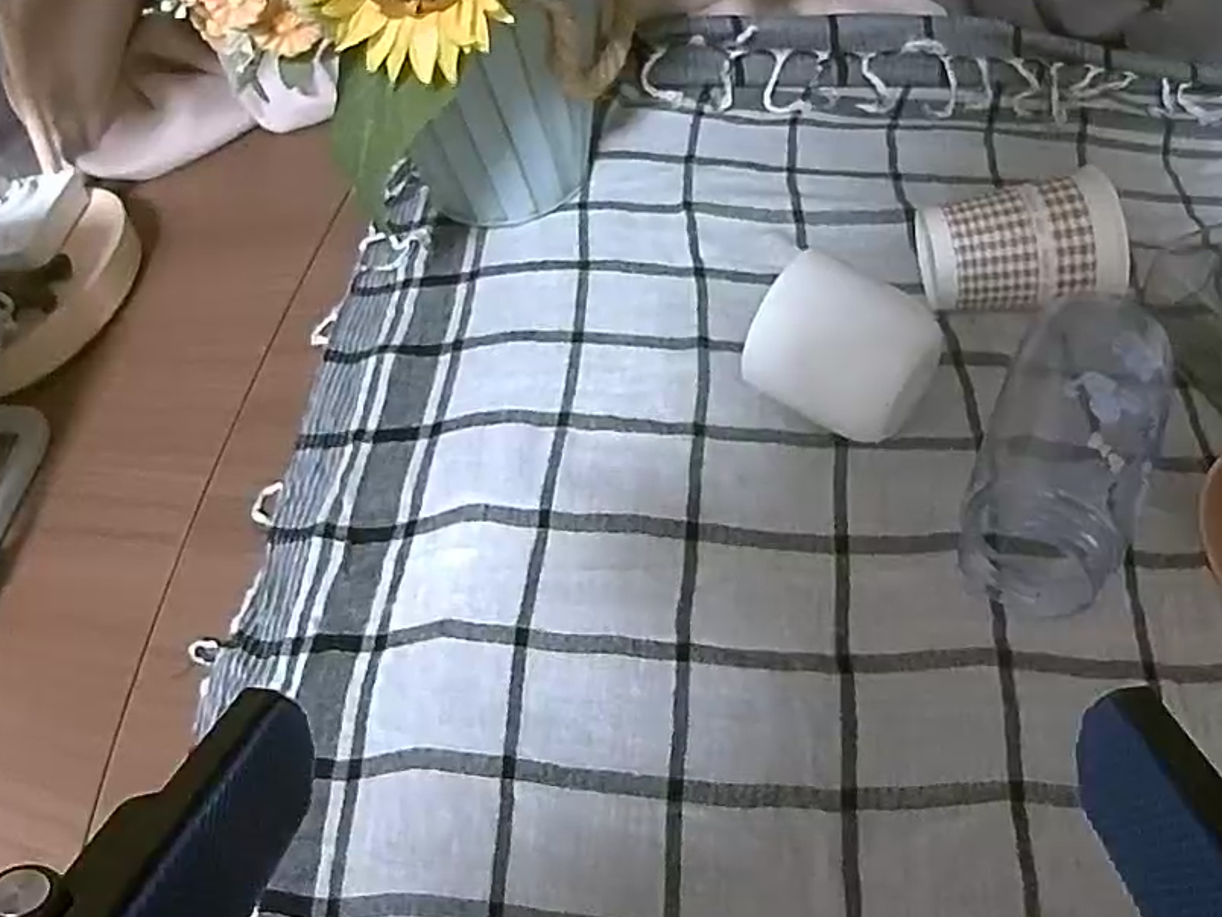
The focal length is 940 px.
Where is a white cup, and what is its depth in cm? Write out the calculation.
Position in the image: (844, 349)
Edge pixels: (761, 302), (921, 393)
Size in pixels = √((921 - 761)² + (393 - 302)²) = 184 px
Physical size ≈ 7.5 cm
Distance from the camera = focal length × physical size / size in pixels = 940 × 7.5 / 184 = 38.3 cm
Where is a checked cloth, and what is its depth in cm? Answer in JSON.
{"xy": [692, 897], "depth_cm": 28.3}
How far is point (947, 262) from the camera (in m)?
0.420
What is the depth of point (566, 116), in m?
0.480
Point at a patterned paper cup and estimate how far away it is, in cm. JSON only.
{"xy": [1022, 245], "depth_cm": 41.2}
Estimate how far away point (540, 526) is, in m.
0.381
